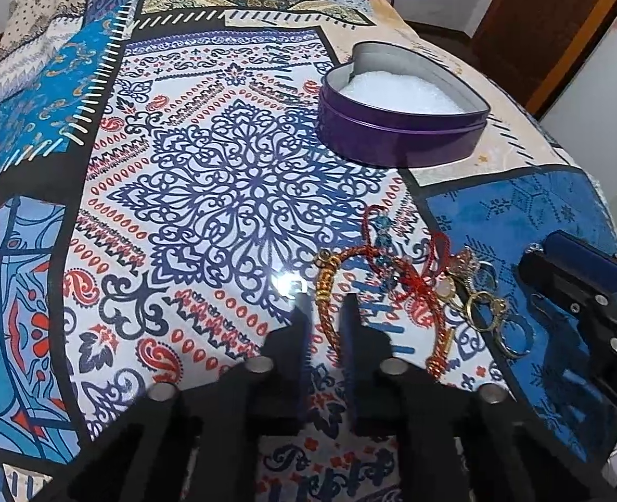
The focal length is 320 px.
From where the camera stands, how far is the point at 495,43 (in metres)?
1.45

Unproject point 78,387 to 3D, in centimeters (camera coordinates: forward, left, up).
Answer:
(7.7, 7.5, -4.6)

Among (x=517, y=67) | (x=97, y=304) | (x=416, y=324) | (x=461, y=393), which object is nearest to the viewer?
(x=461, y=393)

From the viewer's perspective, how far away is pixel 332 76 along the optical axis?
15.8cm

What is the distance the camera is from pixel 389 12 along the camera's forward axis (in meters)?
0.51

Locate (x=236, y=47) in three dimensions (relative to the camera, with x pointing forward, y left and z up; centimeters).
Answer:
(21.1, 5.9, 15.8)

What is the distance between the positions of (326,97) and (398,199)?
0.210ft

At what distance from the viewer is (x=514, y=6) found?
118.5cm

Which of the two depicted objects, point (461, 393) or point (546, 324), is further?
point (546, 324)

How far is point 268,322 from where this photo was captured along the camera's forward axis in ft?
0.39

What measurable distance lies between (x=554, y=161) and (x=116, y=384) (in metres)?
0.29

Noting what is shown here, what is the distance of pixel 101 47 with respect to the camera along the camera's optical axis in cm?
18.1

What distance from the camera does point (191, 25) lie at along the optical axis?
0.677 feet

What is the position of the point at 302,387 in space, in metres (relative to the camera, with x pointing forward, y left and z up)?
(0.079, 0.002, -0.036)

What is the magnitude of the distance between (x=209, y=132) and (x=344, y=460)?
0.564 ft

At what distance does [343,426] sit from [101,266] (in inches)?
4.07

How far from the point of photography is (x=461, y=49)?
161.3cm

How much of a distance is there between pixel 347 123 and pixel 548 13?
197.3 cm

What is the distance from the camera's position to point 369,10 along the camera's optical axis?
0.50m

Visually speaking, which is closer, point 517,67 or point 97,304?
point 97,304

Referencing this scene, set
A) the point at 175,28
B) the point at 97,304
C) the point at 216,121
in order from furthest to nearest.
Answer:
the point at 175,28 > the point at 216,121 > the point at 97,304

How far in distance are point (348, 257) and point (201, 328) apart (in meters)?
0.07
